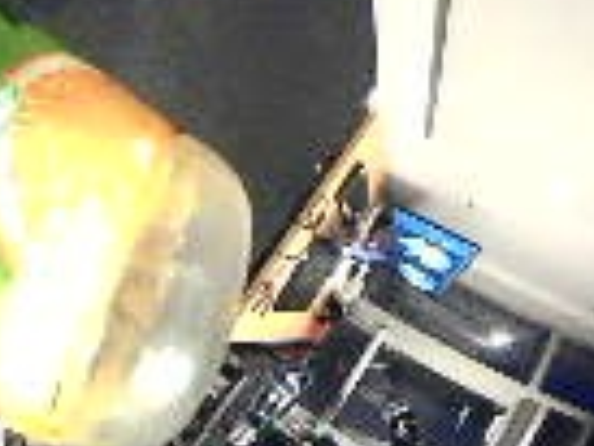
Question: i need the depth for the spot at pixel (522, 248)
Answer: 1051mm

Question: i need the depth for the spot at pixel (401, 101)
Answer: 801mm

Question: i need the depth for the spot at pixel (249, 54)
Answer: 400mm

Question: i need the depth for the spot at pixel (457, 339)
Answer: 2227mm

